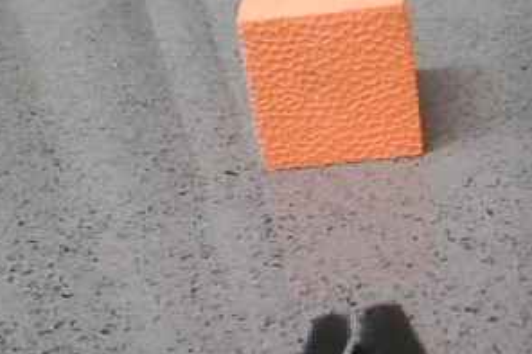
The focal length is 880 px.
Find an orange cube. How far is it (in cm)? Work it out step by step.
Location: (322, 22)
Endpoints: (246, 70), (412, 52)
Size in pixels = √((412 − 246)² + (70 − 52)²) = 167 px
Physical size ≈ 5.8 cm
Depth = focal length × physical size ÷ size in pixels = 880 × 5.8 ÷ 167 = 30.6 cm
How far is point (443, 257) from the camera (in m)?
0.267
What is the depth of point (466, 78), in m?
0.381
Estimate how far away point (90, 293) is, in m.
0.272
